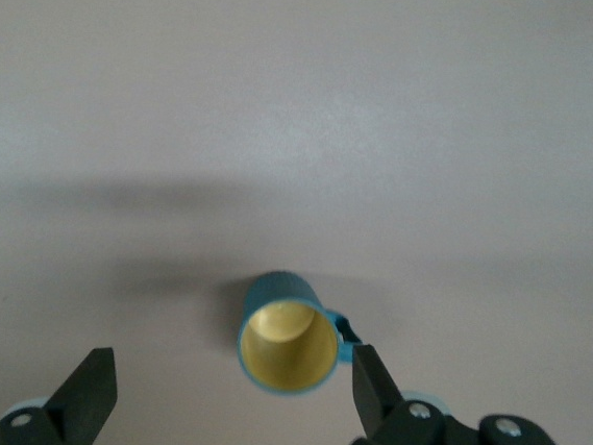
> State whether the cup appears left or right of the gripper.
Going by the photo, right.
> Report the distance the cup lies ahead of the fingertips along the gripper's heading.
225 millimetres ahead.
